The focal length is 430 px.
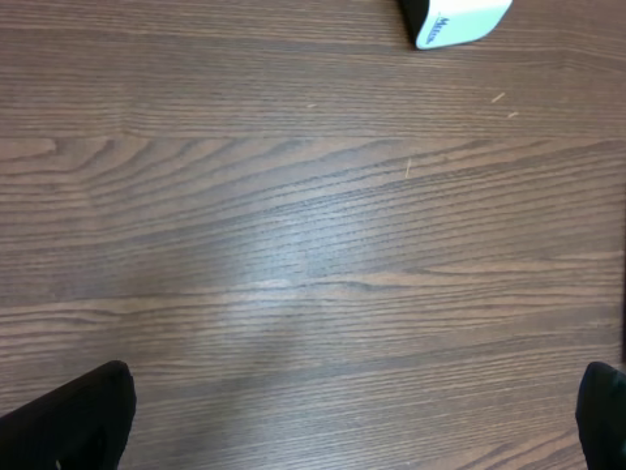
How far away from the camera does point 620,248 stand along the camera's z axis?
416mm

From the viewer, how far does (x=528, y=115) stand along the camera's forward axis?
416 mm

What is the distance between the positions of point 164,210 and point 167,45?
139 millimetres

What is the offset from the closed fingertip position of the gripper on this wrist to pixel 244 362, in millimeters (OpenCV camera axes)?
(-60, 66, 242)

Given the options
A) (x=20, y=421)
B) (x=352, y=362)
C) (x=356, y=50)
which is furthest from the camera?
(x=356, y=50)

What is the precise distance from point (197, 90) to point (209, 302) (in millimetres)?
174

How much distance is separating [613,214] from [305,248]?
33.0cm

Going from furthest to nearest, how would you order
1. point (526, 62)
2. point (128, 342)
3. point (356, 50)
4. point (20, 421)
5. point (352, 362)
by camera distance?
point (526, 62) → point (356, 50) → point (352, 362) → point (128, 342) → point (20, 421)

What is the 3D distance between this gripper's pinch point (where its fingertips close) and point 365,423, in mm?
282

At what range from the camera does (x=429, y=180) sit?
15.18 inches

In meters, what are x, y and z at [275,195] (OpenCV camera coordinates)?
(-0.030, -0.033, 0.359)

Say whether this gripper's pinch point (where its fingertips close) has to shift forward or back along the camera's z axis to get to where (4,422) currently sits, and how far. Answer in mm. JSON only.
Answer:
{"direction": "back", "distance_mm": 24}

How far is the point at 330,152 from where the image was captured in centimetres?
37.2

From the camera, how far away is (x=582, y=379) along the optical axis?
0.265ft

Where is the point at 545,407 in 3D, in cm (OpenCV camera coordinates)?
(21.8, 16.2, 37.7)

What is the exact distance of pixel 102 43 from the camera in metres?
0.35

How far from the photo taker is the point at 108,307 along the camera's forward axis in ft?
1.07

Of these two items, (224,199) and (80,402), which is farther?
(224,199)

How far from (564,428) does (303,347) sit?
26.3 centimetres

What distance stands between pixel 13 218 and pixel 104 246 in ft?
0.21

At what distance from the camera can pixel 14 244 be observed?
32.1 cm

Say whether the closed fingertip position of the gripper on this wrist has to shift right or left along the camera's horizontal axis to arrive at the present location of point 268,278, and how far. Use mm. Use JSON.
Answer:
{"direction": "left", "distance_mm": 43}

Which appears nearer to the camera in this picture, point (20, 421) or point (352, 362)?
point (20, 421)

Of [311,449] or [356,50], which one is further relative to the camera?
[356,50]

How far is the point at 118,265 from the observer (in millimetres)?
330

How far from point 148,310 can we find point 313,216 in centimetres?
14.8

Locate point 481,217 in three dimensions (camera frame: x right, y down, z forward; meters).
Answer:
(0.161, -0.017, 0.391)
